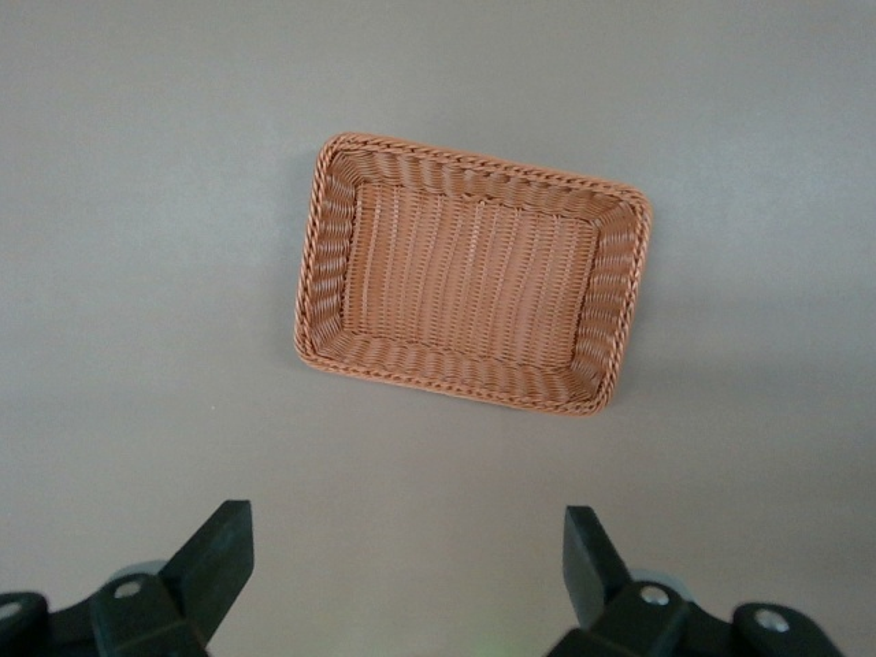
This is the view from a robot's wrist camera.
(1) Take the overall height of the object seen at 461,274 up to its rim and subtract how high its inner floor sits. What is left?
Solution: About 61 millimeters.
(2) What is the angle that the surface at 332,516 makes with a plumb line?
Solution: About 90 degrees.
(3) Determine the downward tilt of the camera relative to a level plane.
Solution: About 82 degrees.
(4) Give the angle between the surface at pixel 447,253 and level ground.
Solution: About 0 degrees.
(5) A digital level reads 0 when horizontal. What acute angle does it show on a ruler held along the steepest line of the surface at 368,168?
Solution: About 63 degrees.
